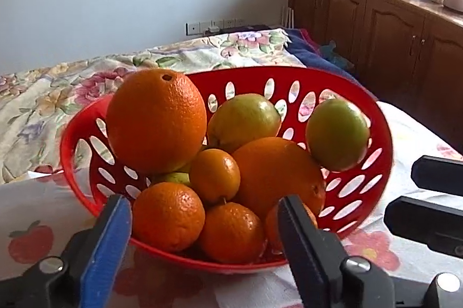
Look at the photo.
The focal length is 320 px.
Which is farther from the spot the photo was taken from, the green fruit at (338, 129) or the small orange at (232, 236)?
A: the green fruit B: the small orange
A
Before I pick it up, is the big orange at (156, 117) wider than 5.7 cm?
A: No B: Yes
B
